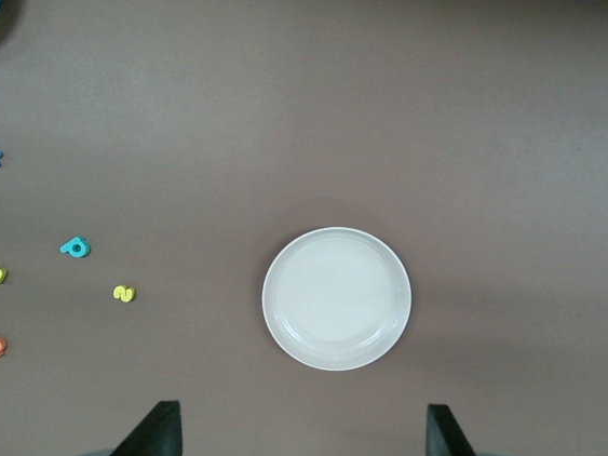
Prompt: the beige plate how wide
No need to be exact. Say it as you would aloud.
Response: twenty centimetres

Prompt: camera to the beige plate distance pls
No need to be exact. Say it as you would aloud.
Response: fifty-eight centimetres

